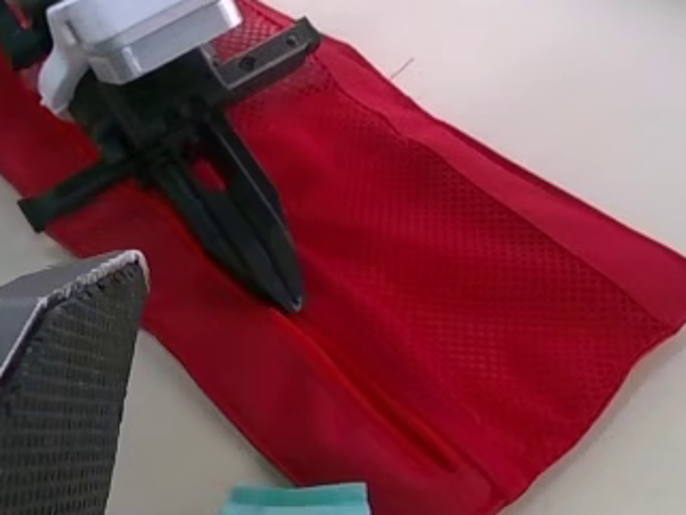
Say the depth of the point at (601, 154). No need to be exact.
Somewhere near 40cm.
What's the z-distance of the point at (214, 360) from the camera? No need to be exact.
Estimated at 28cm.
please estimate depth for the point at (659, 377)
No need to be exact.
It's about 30cm away.
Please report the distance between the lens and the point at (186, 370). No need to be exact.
It's about 28cm away.
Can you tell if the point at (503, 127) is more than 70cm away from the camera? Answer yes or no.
no
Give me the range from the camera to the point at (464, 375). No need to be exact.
Approximately 29cm.
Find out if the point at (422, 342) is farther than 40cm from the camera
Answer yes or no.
no
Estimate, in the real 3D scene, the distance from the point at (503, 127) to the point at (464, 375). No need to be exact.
About 16cm.
